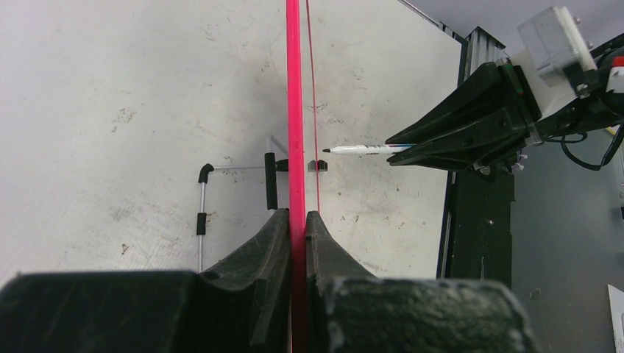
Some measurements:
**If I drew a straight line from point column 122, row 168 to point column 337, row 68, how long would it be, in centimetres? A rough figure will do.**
37 centimetres

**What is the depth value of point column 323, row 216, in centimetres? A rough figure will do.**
45 centimetres

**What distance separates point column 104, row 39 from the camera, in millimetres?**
399 millimetres

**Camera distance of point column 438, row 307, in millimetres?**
31 millimetres

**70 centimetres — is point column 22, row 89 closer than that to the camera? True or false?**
True

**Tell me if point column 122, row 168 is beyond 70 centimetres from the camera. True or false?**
False

